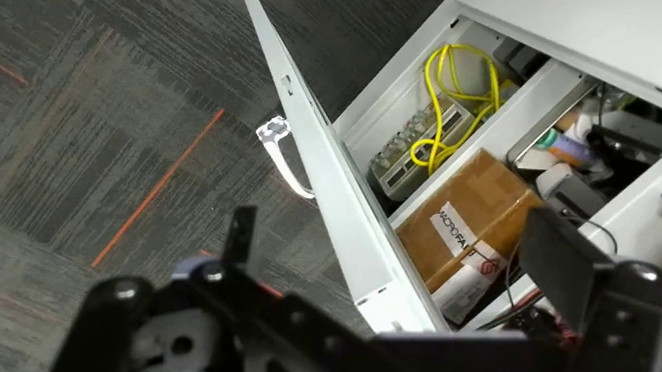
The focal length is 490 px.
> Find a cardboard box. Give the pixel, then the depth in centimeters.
(467,221), 94.8 cm
